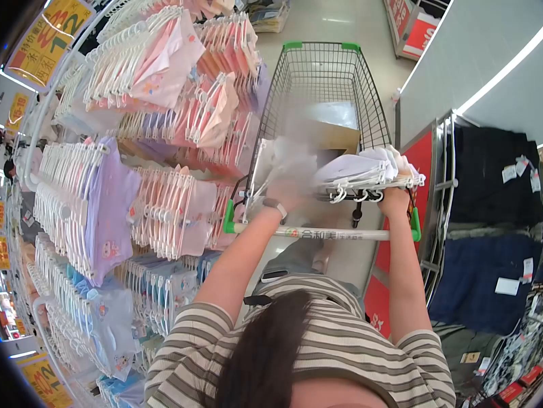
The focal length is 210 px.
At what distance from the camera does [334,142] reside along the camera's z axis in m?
0.998

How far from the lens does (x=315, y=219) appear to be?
173.0 cm

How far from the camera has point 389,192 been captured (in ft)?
1.631

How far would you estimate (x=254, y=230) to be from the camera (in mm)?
451

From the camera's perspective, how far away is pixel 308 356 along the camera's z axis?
0.188 metres

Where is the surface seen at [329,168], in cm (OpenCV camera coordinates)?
(19.3, -11.8, 67.6)

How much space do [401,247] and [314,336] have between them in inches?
12.32

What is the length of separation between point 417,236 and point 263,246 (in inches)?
15.41

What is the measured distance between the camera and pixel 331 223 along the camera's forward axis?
1.683 metres

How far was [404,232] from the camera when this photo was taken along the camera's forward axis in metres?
0.421

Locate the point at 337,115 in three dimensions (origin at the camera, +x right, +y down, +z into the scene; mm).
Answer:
(340, -465, 990)

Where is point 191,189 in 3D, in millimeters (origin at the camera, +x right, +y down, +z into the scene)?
(-256, -43, 631)

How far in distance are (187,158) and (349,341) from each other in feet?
3.491

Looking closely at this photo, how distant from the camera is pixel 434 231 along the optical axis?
0.591m

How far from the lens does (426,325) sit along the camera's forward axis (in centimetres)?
25.1

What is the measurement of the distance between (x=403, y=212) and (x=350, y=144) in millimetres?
633

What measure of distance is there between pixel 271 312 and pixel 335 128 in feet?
3.215
